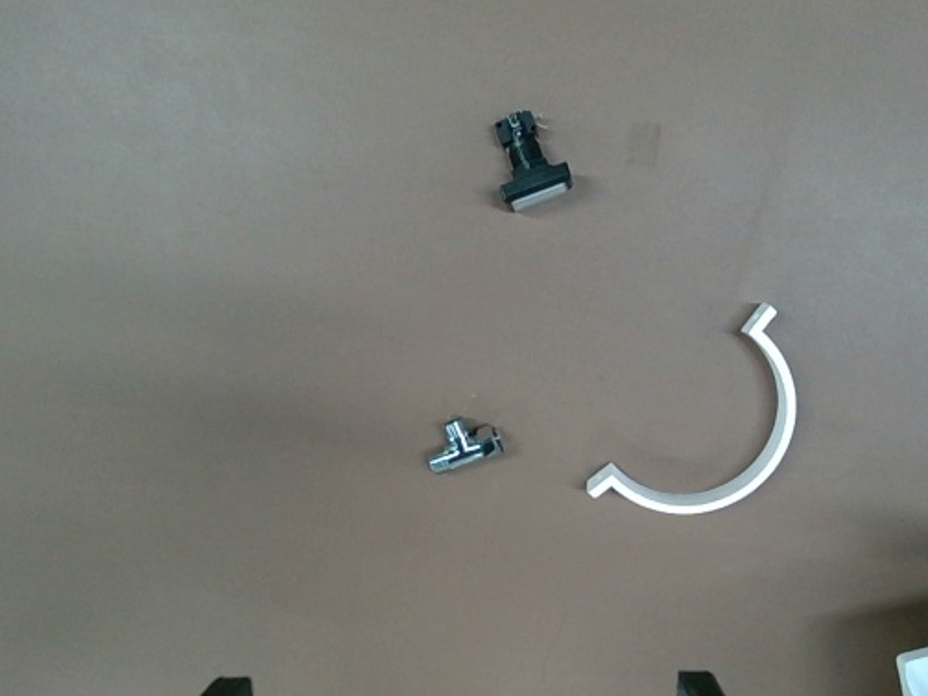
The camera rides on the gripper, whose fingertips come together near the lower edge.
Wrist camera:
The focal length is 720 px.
### How far must the fingertips go to be at the small black component near (539, 181)? Give it in centimeters. A rough figure will do. Don't use digits.
Forty centimetres.

